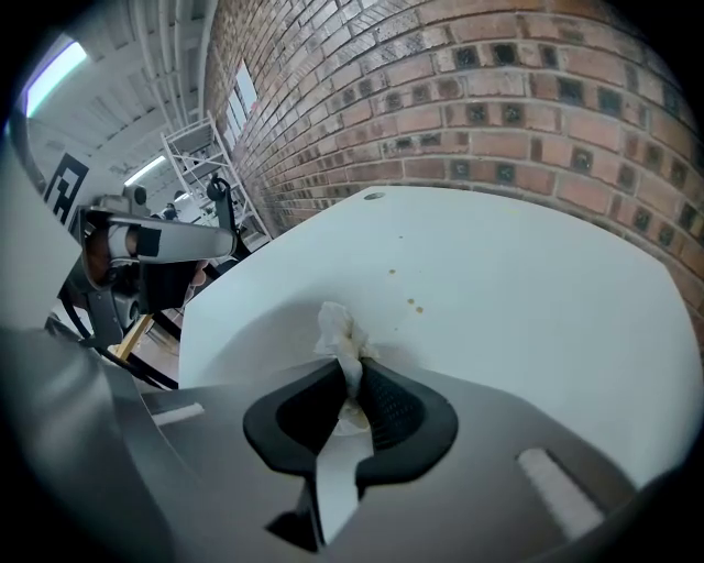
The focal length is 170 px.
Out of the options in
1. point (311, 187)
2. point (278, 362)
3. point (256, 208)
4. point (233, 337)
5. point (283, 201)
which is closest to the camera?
point (278, 362)

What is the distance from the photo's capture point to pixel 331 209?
1.338 feet

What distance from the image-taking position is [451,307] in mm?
128

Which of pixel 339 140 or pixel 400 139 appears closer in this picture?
pixel 400 139

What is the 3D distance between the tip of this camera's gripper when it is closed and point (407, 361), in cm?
4.6

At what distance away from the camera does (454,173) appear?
1.026 ft

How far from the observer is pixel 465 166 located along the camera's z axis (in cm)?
28.6

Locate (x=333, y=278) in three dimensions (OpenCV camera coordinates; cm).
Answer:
(-2.4, 0.1, 19.6)

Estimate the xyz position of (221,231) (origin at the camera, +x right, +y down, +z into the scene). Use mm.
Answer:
(-109, -38, 113)

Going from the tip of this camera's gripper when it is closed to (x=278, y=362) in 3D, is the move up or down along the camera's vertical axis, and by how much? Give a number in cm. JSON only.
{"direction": "down", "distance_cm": 2.3}

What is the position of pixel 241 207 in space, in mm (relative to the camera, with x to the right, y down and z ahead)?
(-1601, -1003, 1987)

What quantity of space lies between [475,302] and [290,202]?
1.181m

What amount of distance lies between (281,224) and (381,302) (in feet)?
5.304

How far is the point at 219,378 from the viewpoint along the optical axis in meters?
0.129

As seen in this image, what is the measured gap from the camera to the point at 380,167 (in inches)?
17.55

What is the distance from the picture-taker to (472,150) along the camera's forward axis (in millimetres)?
252

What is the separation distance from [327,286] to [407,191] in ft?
1.100

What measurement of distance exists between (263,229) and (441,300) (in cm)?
244.4

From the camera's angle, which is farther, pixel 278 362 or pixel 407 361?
pixel 278 362

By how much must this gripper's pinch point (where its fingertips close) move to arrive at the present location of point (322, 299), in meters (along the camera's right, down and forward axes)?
(-0.027, -0.029, 0.069)

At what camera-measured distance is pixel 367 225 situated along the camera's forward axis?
0.279 meters

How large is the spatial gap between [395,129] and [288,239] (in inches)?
15.23

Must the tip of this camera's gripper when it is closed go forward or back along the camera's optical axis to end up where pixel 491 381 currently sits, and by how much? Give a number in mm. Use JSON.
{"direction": "back", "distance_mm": 28}

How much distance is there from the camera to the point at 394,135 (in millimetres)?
348

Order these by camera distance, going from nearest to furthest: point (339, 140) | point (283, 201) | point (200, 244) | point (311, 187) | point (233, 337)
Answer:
point (200, 244), point (233, 337), point (339, 140), point (311, 187), point (283, 201)

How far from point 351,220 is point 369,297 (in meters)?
0.204

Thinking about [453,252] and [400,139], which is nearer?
[453,252]
